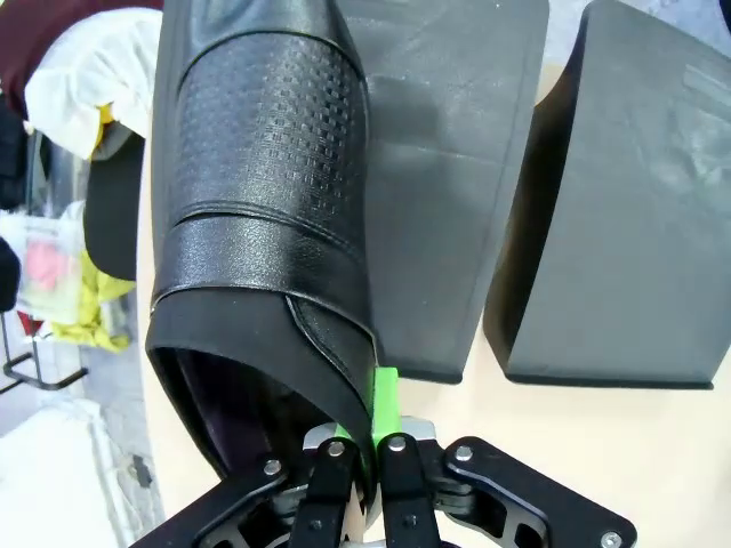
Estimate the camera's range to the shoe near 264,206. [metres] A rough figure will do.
roughly 0.11 m
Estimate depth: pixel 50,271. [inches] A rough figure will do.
roughly 44 in
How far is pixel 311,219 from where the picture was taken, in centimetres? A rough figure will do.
roughly 11 cm
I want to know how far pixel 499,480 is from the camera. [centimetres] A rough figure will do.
roughly 9 cm
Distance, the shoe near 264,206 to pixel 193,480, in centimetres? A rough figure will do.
roughly 37 cm
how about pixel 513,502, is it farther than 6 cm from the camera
yes
